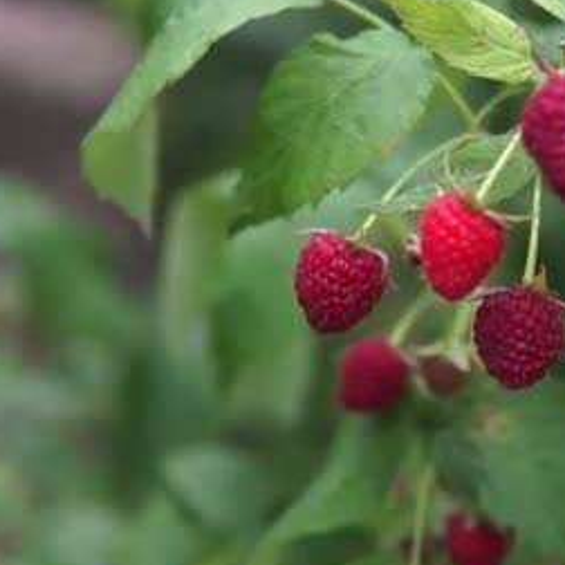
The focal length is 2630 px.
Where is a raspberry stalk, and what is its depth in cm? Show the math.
Pixel: (406, 180)
Edges: (355, 236), (471, 133)
Size in the image = √((471 − 355)² + (236 − 133)²) = 155 px
Real size ≈ 2.6 cm
Distance from the camera = focal length × real size / size in the image = 2630 × 2.6 / 155 = 44.1 cm
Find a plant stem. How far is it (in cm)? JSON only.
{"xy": [386, 25], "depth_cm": 46.2}
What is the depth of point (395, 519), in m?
0.504
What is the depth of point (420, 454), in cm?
50.6
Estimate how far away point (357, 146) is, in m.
0.441
